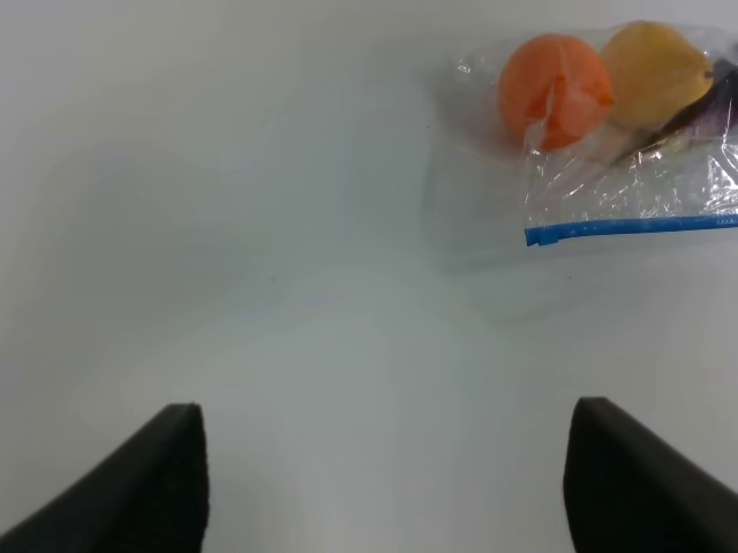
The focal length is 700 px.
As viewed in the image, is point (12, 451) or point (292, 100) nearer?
point (12, 451)

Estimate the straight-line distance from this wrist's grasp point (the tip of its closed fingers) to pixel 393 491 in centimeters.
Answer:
24.7

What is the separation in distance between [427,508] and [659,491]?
278 mm

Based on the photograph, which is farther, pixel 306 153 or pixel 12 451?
pixel 306 153

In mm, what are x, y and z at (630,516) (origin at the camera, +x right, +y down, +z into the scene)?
(36, 34, 100)

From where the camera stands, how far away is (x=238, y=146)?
469 millimetres

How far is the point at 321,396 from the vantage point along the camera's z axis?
38.2 centimetres

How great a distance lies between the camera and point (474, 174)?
489mm

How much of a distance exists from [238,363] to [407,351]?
0.097 m

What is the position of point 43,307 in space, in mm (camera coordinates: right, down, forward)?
(-182, 15, 388)

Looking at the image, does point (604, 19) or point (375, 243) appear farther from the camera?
point (604, 19)

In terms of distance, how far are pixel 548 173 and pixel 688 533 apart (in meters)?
0.429

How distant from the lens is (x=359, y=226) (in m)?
0.451

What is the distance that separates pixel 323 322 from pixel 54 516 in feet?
1.061

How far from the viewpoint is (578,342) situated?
0.427 metres

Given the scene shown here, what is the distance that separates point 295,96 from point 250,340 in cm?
19.7

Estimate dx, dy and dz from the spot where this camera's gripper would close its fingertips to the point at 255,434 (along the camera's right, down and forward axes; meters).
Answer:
(-0.065, 0.050, 0.240)

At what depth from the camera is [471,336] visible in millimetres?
418

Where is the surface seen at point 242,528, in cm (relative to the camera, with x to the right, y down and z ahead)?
(-6.3, 11.8, 33.6)

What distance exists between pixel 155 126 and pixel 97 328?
0.153 metres

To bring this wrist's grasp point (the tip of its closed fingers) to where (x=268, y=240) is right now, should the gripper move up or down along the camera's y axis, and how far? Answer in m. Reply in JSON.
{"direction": "up", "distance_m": 0.055}

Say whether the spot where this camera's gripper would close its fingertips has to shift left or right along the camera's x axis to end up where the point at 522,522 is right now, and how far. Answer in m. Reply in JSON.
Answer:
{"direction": "right", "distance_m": 0.072}

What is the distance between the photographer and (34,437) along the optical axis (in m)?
0.346

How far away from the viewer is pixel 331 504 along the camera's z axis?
1.146 feet

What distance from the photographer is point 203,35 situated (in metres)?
0.520
